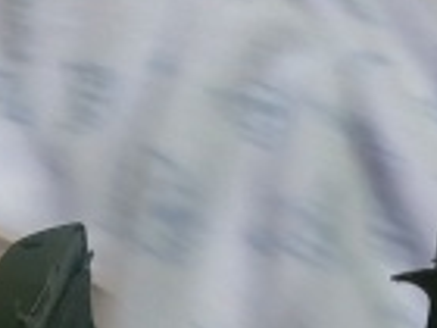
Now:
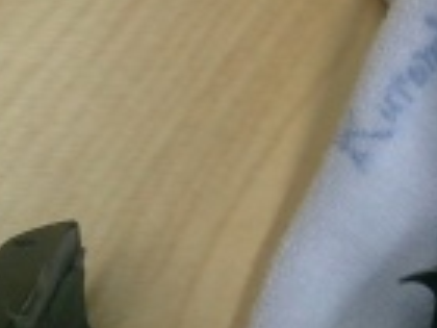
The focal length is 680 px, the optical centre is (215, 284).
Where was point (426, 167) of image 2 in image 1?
[93, 184]
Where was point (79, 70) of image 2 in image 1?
out of view
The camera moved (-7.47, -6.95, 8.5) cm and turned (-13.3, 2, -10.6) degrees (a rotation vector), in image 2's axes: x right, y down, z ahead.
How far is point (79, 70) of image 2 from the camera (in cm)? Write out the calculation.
In image 1: out of view, so can't triangulate
Estimated depth ≈ 12.3 cm
